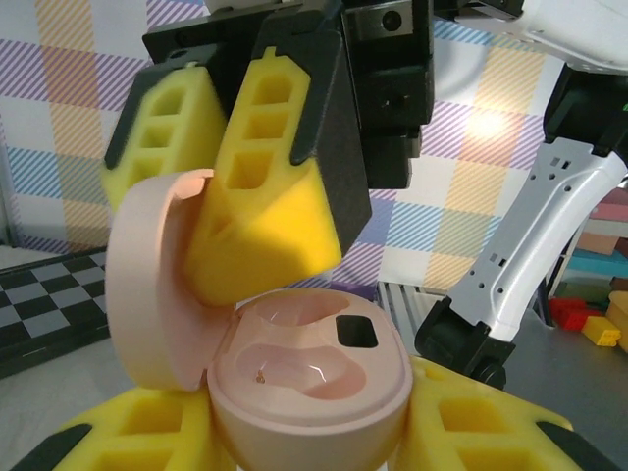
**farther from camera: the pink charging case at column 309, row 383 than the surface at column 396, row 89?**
No.

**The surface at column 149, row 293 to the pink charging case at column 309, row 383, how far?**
Around 31 mm.

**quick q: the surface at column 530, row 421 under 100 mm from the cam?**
Yes.

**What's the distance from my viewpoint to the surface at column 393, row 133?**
Around 131 mm.

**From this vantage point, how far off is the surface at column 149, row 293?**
Around 62 mm.

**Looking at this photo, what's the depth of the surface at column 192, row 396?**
Around 69 mm.

